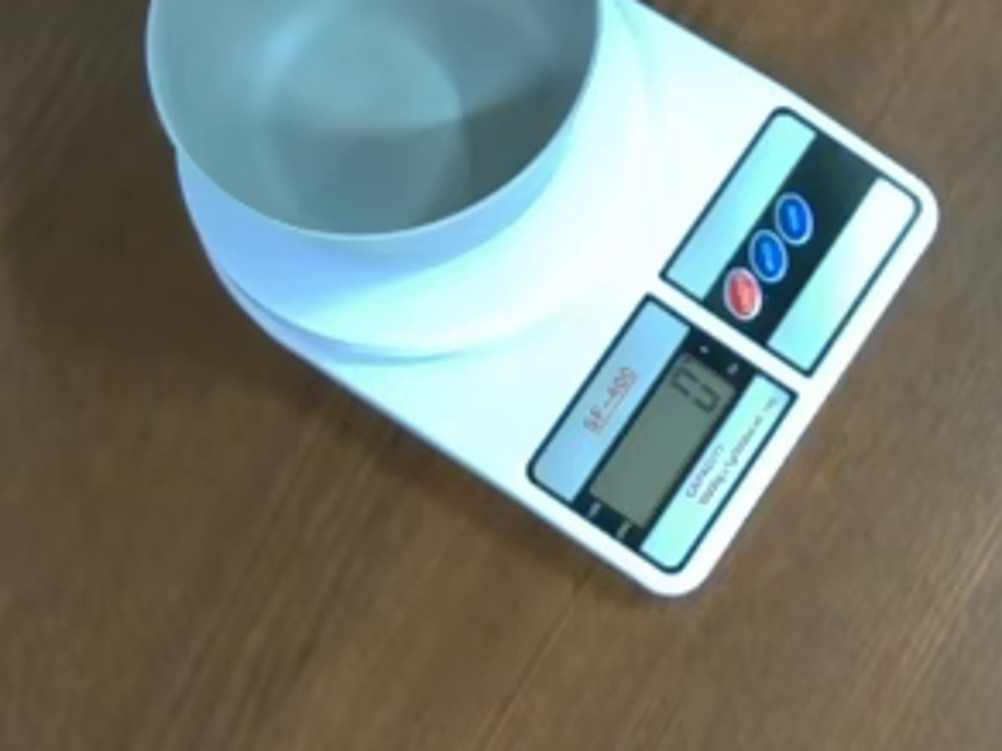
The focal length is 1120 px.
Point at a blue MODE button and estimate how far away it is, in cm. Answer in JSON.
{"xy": [790, 214], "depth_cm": 34.3}
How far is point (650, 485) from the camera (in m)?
0.334
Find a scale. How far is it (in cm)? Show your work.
Location: (615, 354)
Endpoints: (406, 428), (675, 25)
Size in pixels = √((675 − 406)² + (428 − 25)²) = 485 px
Actual size ≈ 15.3 cm
Depth = focal length × actual size ÷ size in pixels = 1120 × 15.3 ÷ 485 = 35.3 cm
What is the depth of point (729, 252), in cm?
34.1
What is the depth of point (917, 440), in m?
0.350
